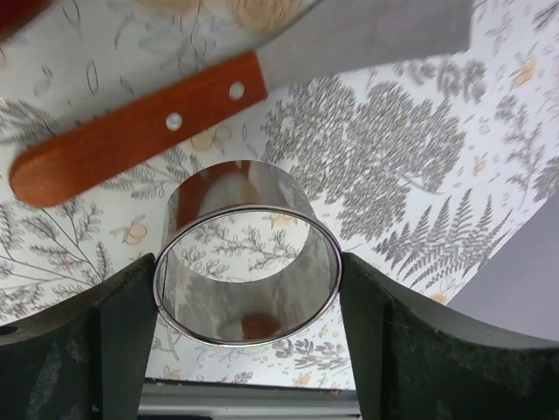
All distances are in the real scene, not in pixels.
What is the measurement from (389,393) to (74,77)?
15.6 cm

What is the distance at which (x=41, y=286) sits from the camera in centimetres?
18.8

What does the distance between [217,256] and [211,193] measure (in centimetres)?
10.7

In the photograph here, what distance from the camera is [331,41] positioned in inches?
7.31

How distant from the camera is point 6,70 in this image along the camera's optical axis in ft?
0.440

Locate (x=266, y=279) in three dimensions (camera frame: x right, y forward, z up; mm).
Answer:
(-6, 175, -32)

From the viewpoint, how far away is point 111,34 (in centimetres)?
14.3

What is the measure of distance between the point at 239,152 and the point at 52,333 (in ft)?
0.462

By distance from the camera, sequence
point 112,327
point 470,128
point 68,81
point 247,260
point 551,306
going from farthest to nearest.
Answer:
point 551,306, point 470,128, point 247,260, point 68,81, point 112,327

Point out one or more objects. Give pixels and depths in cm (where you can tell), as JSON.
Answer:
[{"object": "metal ring", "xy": [239, 188]}, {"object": "scraper", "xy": [139, 127], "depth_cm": 15.1}]

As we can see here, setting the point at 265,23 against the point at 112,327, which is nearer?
the point at 112,327

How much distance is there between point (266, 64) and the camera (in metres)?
0.177

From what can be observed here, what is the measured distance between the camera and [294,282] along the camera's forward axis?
164 mm

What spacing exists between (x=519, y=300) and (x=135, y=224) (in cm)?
35.1

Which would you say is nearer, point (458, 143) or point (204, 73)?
point (204, 73)

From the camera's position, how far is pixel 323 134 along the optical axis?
214 mm

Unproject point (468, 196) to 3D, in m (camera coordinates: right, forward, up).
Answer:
(0.146, 0.305, 0.010)

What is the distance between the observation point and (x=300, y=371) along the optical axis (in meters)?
0.348
